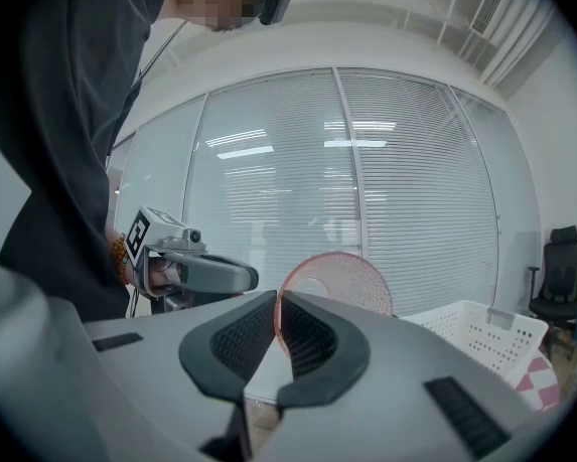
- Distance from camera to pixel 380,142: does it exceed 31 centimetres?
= Yep
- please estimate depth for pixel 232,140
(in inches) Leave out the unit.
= 34.4
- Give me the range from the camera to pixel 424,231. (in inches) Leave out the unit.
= 26.2
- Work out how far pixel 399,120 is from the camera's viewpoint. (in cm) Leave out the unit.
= 68.9
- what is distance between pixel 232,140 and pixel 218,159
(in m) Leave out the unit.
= 0.162
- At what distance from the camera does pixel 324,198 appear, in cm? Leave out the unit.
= 76.8
